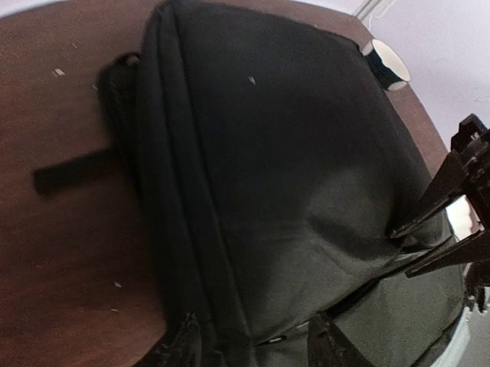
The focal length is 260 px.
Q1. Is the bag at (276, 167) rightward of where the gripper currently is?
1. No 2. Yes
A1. 2

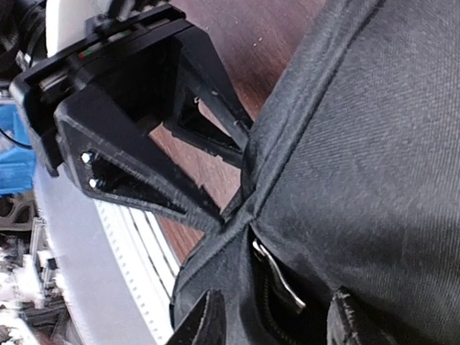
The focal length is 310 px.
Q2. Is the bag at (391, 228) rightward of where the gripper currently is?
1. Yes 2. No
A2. 1

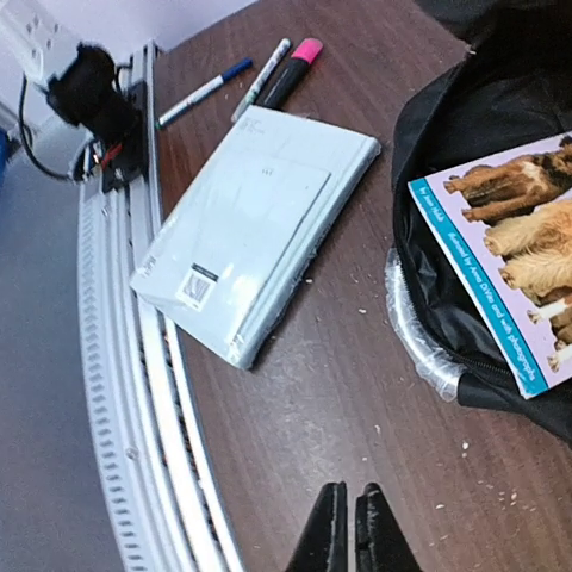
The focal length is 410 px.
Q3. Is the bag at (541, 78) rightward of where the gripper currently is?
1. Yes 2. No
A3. 1

